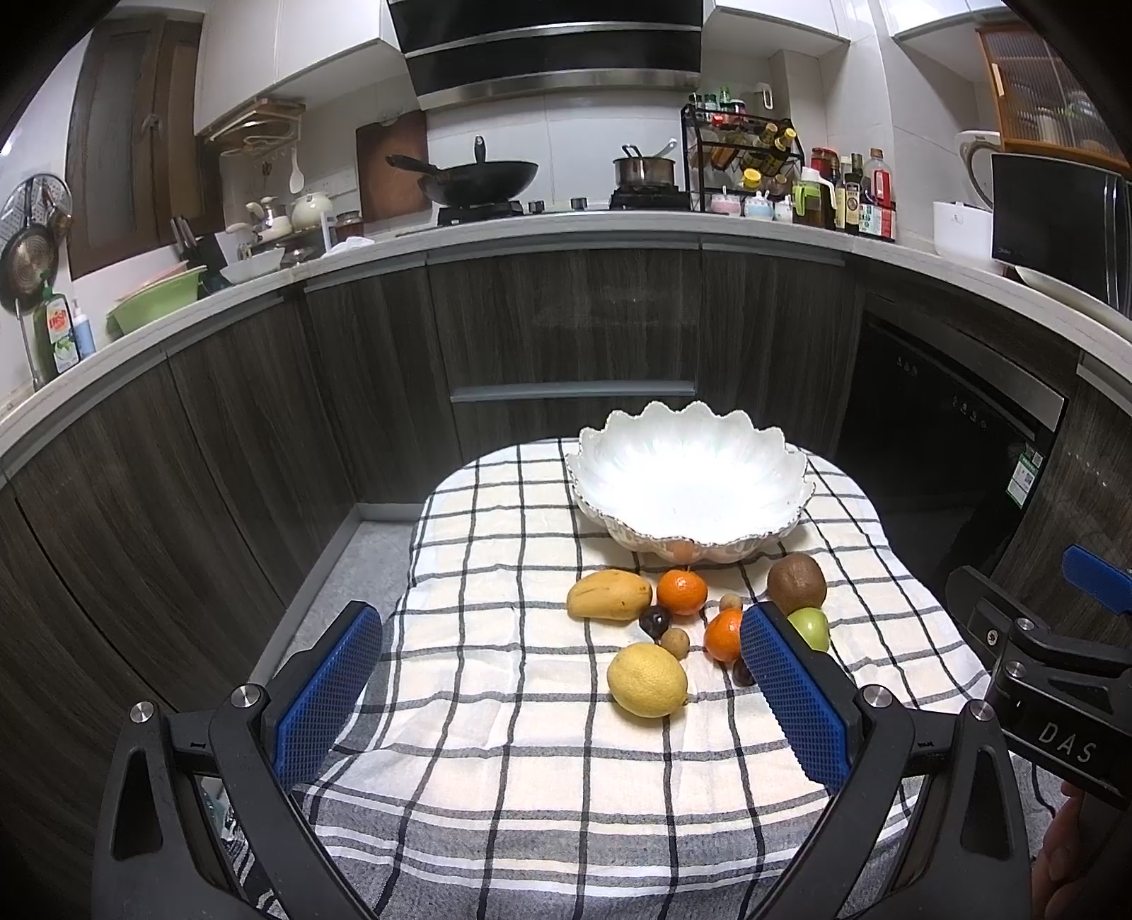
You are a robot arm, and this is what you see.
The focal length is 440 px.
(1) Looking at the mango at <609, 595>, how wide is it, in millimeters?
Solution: About 49 mm across.
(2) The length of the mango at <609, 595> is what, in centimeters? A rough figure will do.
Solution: That's around 8 cm.
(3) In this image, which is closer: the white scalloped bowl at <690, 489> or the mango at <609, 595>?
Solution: The mango is in front.
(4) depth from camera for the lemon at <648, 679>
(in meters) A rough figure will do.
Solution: Roughly 0.28 m.
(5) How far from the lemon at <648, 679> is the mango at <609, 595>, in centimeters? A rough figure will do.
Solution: Approximately 10 cm.
